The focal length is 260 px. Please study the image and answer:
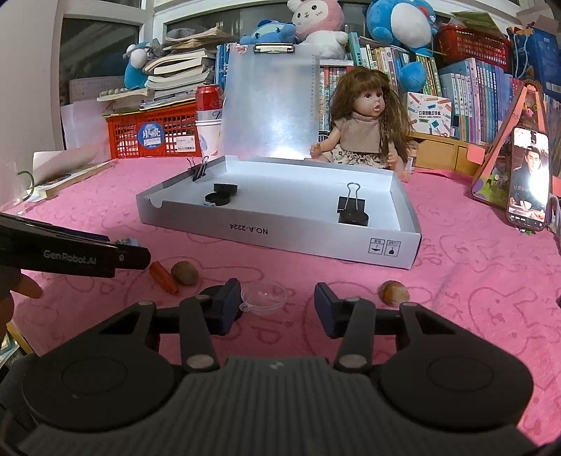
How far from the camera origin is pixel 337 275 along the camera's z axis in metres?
0.209

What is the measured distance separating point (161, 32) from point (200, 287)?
105.9cm

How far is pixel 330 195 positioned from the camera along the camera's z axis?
1.201 ft

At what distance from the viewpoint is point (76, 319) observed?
148 millimetres

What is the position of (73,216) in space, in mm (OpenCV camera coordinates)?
(-313, -9, 313)

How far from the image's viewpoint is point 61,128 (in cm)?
53.1

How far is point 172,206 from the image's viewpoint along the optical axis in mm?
261

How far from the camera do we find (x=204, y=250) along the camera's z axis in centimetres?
24.1

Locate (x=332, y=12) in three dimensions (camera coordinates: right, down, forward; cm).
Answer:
(15.2, -57.9, 53.3)

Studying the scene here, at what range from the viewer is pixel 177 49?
1.914 feet

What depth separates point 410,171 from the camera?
525mm

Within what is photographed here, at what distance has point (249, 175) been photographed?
1.476ft

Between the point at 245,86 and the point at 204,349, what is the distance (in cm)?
62.1

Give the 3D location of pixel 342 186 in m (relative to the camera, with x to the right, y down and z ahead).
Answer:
(0.103, -0.058, 0.402)

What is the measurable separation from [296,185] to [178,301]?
274 mm

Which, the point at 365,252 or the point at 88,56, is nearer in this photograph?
the point at 365,252

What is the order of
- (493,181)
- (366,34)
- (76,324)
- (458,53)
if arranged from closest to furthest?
(76,324) → (493,181) → (458,53) → (366,34)

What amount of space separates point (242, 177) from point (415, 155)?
0.382 metres

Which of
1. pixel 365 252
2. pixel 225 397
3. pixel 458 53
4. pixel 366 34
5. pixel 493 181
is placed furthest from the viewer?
pixel 366 34

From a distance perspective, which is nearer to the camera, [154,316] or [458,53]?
[154,316]

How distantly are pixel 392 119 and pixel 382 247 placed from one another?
38.9cm

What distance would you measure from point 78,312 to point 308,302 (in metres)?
0.184

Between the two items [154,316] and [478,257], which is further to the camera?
[478,257]
